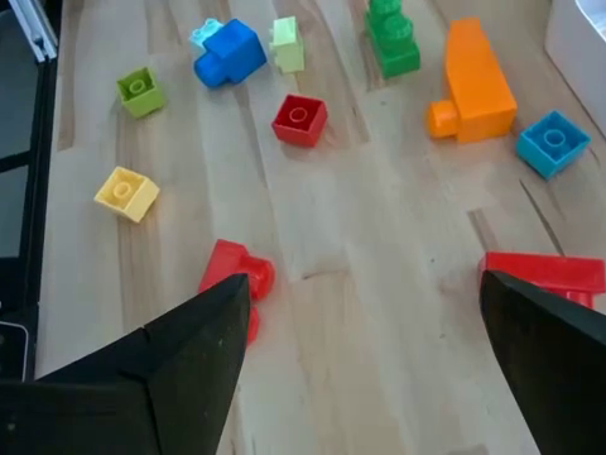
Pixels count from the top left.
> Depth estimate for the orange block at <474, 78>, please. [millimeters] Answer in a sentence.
The camera is separated from the orange block at <474, 78> by 282 millimeters.
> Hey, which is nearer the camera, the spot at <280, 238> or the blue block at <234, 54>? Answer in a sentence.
Comparing how far the spot at <280, 238> and the blue block at <234, 54> are from the camera, the nearer is the spot at <280, 238>.
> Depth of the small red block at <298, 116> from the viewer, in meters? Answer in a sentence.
The depth of the small red block at <298, 116> is 0.323 meters.
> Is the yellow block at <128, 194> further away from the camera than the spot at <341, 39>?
no
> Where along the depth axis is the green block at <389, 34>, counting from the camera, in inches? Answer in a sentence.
The distance between the lens and the green block at <389, 34> is 12.3 inches.
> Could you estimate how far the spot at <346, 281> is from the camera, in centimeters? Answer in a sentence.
Along the camera's viewing axis, the spot at <346, 281> is 27.5 centimeters out.
